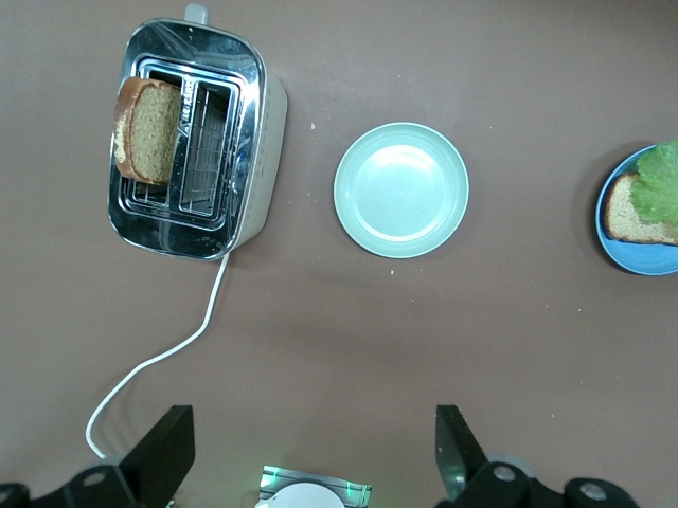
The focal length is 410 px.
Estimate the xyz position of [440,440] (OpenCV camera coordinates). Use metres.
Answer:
(0.034, 0.064, 0.144)

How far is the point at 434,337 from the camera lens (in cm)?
67.0

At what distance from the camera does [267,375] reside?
0.686 meters

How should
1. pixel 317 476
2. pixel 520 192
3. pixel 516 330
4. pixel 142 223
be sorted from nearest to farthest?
pixel 142 223 → pixel 520 192 → pixel 516 330 → pixel 317 476

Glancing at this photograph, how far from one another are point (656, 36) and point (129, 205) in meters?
0.736

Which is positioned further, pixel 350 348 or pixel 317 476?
pixel 317 476

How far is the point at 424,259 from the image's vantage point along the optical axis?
645 millimetres

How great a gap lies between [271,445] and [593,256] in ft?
2.030

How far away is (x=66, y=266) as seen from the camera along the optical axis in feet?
2.138

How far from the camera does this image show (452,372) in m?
0.682

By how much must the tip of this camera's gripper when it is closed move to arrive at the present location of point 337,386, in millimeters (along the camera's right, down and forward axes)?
(2, 154, 525)

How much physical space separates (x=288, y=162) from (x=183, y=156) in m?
0.203

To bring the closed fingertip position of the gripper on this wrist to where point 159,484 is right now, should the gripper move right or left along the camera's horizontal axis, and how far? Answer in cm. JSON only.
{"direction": "left", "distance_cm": 4.4}

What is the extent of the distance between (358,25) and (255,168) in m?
0.287

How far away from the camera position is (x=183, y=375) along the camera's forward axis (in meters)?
0.688

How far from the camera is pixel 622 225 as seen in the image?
2.014 feet

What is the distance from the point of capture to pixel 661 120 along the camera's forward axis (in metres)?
0.600

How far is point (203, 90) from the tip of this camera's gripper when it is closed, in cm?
38.6

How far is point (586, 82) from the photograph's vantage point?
0.590 metres

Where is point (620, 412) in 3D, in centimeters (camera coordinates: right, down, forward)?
(47.5, 26.3, 69.5)

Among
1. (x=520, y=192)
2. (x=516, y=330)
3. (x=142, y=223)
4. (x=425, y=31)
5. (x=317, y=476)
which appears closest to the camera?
(x=142, y=223)

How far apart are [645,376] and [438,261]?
0.408 metres

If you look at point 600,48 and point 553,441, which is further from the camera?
point 553,441

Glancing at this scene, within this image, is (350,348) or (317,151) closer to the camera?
(317,151)

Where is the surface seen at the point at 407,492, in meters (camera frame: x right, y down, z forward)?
(0.116, 0.420, 0.730)

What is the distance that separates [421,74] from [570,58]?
21.5cm

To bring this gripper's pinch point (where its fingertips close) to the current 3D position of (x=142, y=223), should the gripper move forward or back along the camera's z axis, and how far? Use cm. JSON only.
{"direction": "forward", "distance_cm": 28.7}
